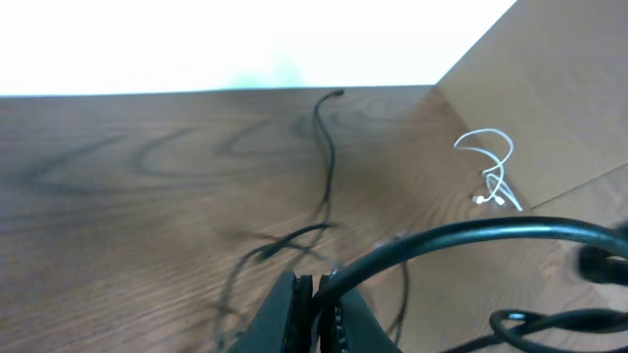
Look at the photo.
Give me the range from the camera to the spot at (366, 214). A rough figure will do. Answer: Around 0.49 metres
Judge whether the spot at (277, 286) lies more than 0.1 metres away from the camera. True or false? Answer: False
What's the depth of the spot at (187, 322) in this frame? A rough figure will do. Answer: Around 0.29 metres
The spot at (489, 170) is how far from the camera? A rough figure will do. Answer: Around 0.78 metres
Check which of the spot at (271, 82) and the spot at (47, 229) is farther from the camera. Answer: The spot at (271, 82)
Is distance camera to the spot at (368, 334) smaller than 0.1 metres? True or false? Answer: True
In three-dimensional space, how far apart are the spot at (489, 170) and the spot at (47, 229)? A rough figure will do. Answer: Around 0.83 metres
